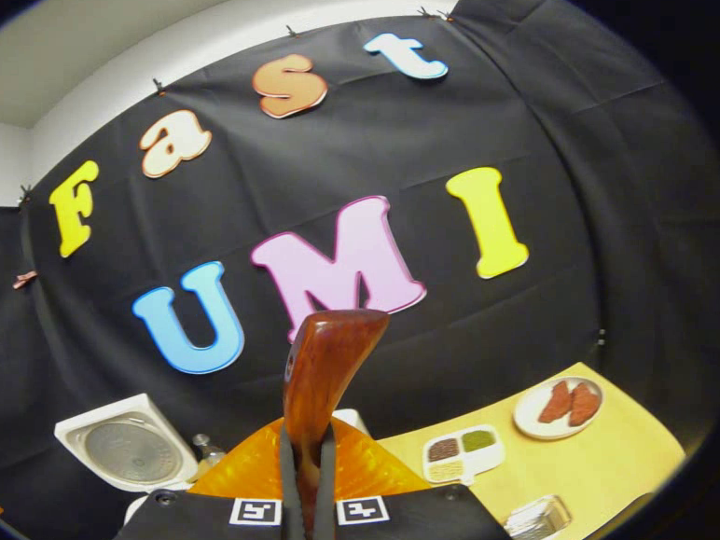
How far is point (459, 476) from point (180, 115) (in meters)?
1.249

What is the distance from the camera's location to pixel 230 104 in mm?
692

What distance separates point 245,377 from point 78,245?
0.726 metres

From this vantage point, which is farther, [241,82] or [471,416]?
[241,82]

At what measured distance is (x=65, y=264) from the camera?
637mm

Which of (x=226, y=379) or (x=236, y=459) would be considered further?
(x=226, y=379)

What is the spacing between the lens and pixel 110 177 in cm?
66.0

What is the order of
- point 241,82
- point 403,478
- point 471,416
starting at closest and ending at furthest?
point 403,478
point 471,416
point 241,82

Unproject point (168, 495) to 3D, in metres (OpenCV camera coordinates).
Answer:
(-0.050, 0.073, 0.047)

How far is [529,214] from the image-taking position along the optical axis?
28.65 inches

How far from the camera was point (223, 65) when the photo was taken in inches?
26.93

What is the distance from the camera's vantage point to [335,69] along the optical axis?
701mm

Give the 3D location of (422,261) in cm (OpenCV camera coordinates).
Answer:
(15.4, -2.4, 71.9)

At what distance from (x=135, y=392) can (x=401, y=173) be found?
1050mm

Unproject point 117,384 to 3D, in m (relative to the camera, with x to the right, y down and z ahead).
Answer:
(-0.731, 0.407, 0.634)

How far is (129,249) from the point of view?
66.9 centimetres

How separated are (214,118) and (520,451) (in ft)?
3.863

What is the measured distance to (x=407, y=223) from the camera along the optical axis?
71.6cm

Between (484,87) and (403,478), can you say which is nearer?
(403,478)

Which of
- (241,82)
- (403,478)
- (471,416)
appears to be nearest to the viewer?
(403,478)

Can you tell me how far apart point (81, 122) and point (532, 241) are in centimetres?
159.7

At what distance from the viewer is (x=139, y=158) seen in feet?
2.195

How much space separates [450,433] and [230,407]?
0.595 m
